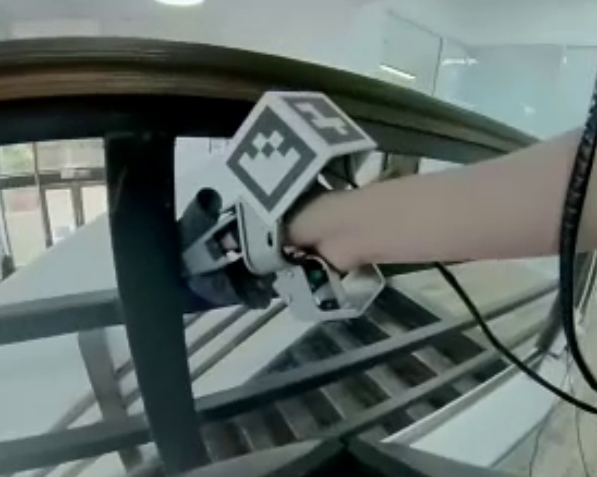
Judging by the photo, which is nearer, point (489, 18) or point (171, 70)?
point (171, 70)

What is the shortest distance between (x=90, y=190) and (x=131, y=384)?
6318 mm

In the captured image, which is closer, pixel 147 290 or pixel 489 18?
pixel 147 290

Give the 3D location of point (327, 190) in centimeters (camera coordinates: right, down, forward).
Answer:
(2.1, -3.5, 24.0)

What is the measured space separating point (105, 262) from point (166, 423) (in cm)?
154.9

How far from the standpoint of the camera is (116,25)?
4.71m

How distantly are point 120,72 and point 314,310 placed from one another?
24.6cm

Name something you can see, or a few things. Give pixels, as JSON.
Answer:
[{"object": "trailing black cable", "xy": [580, 175]}]

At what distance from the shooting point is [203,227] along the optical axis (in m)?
0.29

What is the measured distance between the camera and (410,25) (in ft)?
10.15

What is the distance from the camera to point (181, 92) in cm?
26.7

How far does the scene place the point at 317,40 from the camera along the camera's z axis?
10.216 feet

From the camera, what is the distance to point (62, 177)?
6.38 m

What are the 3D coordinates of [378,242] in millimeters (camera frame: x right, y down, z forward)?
(56, 2, 229)

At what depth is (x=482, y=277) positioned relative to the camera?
2.51m

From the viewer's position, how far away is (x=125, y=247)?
0.30 metres

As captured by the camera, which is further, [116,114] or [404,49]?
[404,49]

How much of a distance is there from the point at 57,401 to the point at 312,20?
3.80 m
